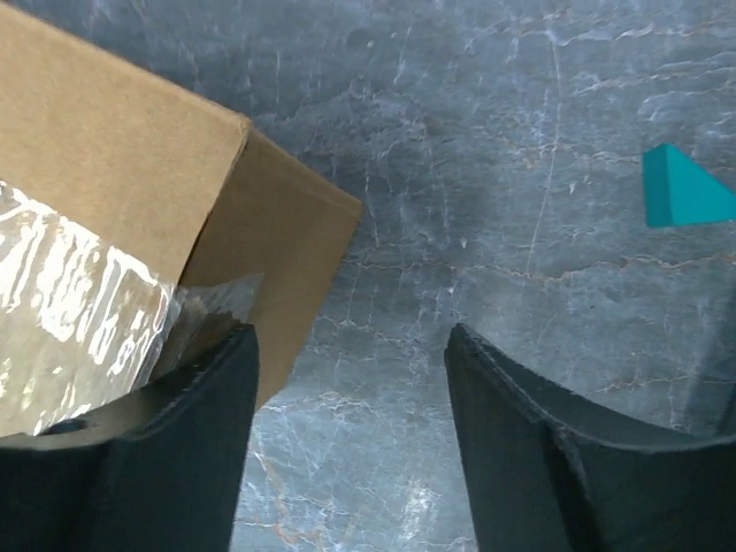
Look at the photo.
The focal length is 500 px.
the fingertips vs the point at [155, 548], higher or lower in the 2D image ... higher
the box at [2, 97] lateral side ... left
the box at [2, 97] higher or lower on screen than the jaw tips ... higher
